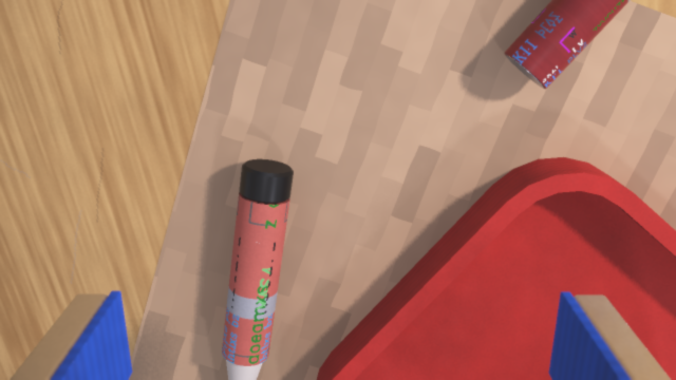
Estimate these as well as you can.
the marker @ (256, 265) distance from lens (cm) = 21.5
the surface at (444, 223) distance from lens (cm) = 22.8
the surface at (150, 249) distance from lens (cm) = 23.4
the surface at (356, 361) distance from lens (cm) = 22.4
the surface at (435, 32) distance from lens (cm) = 20.7
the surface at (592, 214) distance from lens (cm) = 22.3
